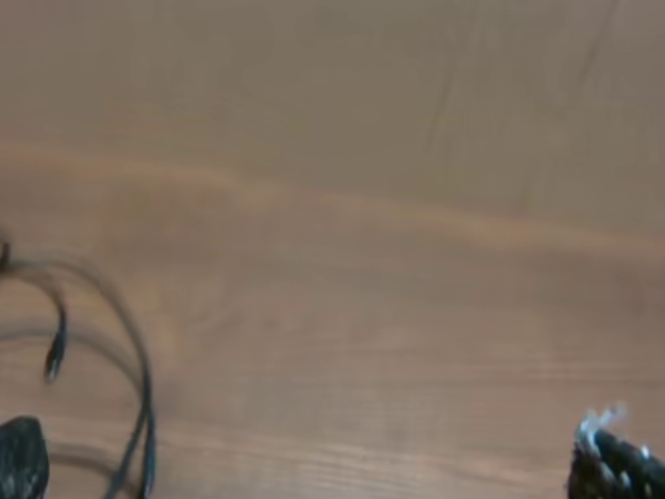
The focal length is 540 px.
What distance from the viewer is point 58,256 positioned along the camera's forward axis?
1.535ft

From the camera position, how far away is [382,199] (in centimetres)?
67.0

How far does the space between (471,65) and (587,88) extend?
138 mm

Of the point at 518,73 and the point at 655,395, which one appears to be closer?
the point at 655,395

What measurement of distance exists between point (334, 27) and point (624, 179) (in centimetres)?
40.6

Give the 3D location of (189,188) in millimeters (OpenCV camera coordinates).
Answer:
(-162, -69, 607)

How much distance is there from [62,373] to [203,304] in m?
0.12

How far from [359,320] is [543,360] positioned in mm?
167

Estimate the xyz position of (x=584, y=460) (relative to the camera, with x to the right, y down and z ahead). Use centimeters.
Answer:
(4.3, 3.6, 9.2)

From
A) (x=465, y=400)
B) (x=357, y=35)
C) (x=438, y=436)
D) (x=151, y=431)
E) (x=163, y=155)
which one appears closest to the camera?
(x=151, y=431)

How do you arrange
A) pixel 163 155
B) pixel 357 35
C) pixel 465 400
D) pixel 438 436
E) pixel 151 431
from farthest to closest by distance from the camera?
pixel 163 155, pixel 357 35, pixel 465 400, pixel 438 436, pixel 151 431

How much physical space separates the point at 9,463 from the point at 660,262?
744 millimetres

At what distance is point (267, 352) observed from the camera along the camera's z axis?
0.42 meters

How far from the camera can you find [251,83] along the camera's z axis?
1.981 ft

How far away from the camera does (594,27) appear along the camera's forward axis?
583mm

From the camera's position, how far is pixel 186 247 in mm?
515

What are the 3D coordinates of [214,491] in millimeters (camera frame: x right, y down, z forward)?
(-71, 147, 320)

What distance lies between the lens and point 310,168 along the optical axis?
2.169 feet

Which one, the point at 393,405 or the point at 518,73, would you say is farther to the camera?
the point at 518,73

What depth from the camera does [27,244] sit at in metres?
0.47

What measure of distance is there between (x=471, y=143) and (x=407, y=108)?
9.1 cm

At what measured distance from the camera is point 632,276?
63.0 cm
